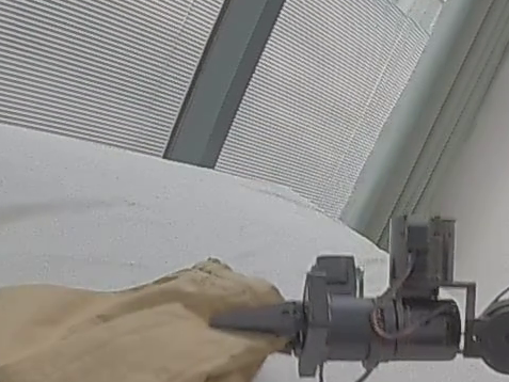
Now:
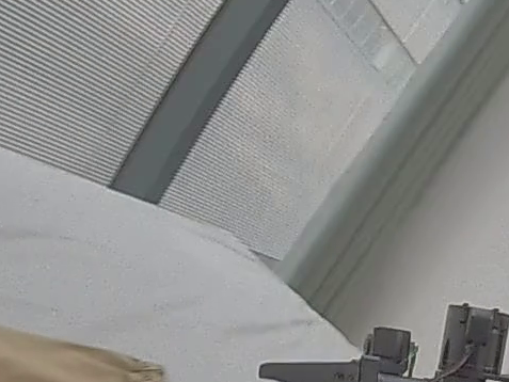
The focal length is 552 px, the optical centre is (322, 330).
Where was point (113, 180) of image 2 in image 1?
[165, 151]
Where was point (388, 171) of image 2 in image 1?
[434, 108]
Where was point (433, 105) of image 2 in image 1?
[469, 35]
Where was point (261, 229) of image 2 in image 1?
[318, 182]
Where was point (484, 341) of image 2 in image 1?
moved
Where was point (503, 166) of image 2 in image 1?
out of view
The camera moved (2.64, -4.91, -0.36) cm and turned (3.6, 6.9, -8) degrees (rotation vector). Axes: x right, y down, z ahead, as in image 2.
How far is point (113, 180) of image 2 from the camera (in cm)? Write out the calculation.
Same point in image 1: (165, 151)
Lens distortion: too large to triangulate
Estimated depth ≈ 156.3 cm
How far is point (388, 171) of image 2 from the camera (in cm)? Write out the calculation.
Same point in image 1: (434, 108)
Lens distortion: too large to triangulate
Estimated depth ≈ 203.5 cm
